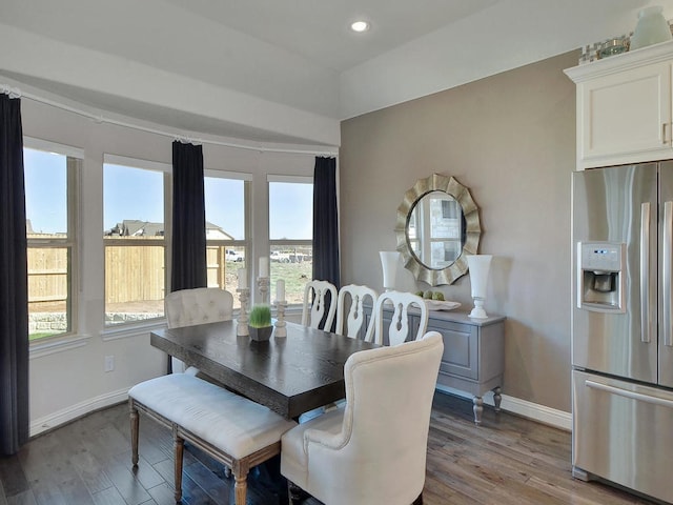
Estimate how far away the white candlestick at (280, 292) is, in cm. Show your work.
Opposite edges: (280, 279), (280, 302)
Physical size ≈ 15.6 cm
Apparent size = 302 − 279 = 23 px
Focal length ≈ 400 px
Depth = focal length × physical size ÷ apparent size = 400 × 15.6 ÷ 23 = 271.3 cm
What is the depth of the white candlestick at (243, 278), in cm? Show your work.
Opposite edges: (242, 267), (243, 289)
Physical size ≈ 14.6 cm
Apparent size = √((243 − 242)² + (289 − 267)²) = 22 px
Depth = focal length × physical size ÷ apparent size = 400 × 14.6 ÷ 22 = 265.5 cm
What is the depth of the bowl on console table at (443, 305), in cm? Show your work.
Opposite edges: (425, 302), (461, 304)
Physical size ≈ 32.0 cm
Apparent size = √((461 − 425)² + (304 − 302)²) = 36 px
Depth = focal length × physical size ÷ apparent size = 400 × 32.0 ÷ 36 = 355.6 cm
